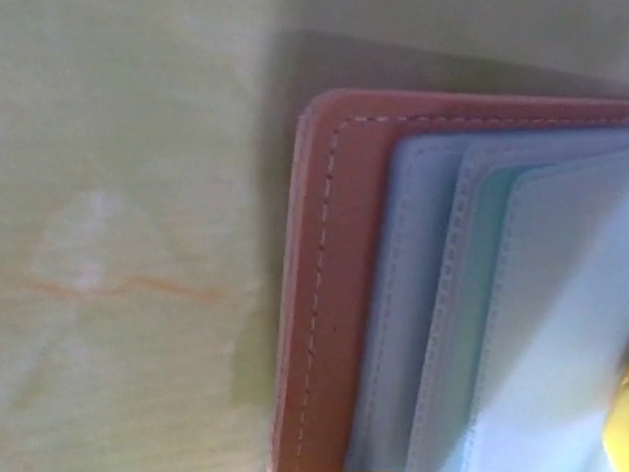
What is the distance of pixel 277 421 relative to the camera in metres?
0.09

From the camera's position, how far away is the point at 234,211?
0.246 feet

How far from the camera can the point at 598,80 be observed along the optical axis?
0.10 meters

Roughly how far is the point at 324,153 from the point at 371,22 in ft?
0.05

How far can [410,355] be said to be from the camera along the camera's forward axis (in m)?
0.09

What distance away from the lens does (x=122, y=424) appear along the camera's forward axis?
0.255ft

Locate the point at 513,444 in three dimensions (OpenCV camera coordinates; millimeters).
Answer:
(36, 38, 106)

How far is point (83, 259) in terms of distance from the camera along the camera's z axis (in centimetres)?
6.9

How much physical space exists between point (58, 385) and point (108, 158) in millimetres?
27

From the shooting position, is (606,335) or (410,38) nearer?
(410,38)

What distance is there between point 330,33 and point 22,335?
4.9cm

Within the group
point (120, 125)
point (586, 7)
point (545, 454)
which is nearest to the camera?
point (120, 125)

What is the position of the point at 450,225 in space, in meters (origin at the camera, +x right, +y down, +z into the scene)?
(0.019, -0.001, 0.084)

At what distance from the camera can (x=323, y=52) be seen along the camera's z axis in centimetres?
7.3

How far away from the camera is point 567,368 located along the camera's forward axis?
0.11 meters

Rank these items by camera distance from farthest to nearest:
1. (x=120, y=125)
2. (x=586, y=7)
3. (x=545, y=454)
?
(x=545, y=454), (x=586, y=7), (x=120, y=125)

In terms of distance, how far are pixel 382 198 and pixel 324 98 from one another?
0.01 m

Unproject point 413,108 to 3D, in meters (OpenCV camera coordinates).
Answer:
(0.013, -0.016, 0.078)

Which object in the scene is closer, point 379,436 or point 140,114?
point 140,114

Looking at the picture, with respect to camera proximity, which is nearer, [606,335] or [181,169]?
[181,169]

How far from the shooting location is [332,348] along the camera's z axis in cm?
8.5

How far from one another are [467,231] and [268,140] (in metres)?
0.03
